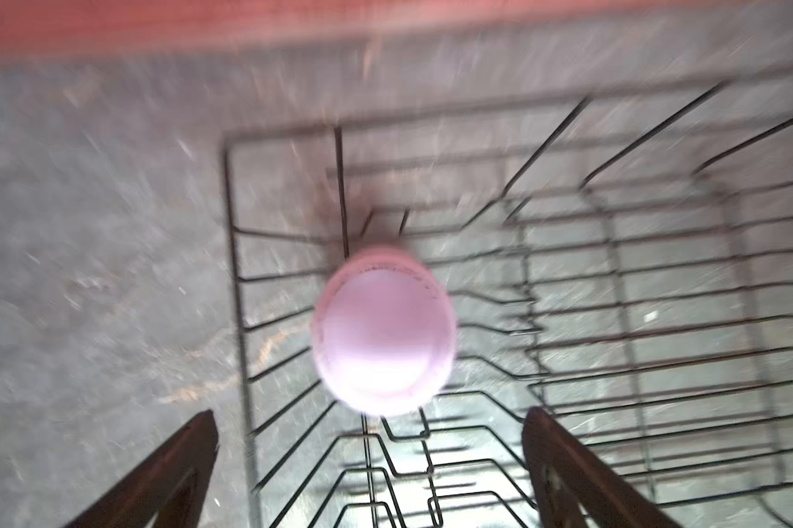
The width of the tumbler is 2.4 in.
